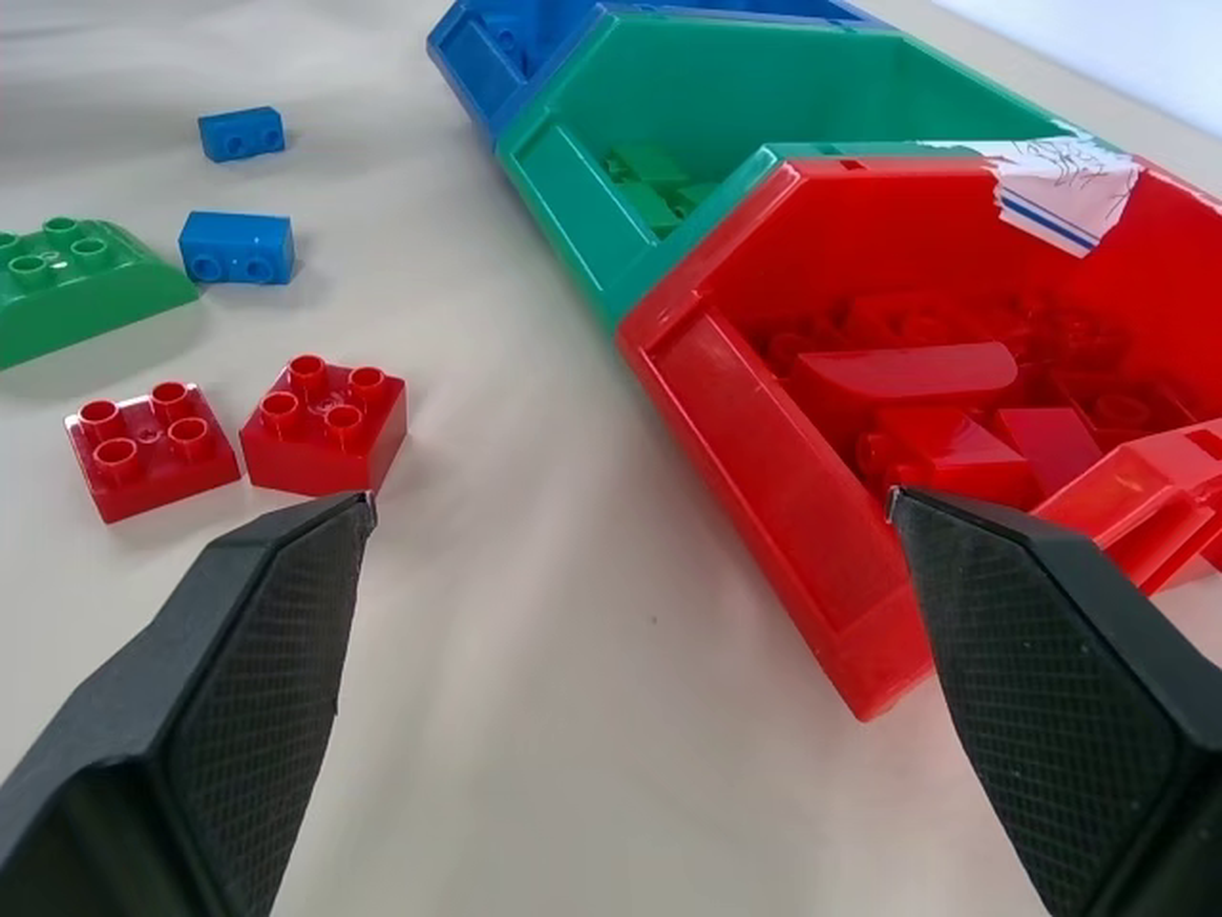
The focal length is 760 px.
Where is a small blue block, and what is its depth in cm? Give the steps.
Location: (226, 247)
Opposite edges: (180, 246), (292, 250)
Apparent size = √((292 − 180)² + (250 − 246)²) = 112 px
True size ≈ 3.5 cm
Depth = focal length × true size / apparent size = 760 × 3.5 / 112 = 23.8 cm
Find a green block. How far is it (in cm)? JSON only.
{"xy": [79, 277], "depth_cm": 21.7}
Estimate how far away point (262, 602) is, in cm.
6.9
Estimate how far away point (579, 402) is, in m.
0.23
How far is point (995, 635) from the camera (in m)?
0.08
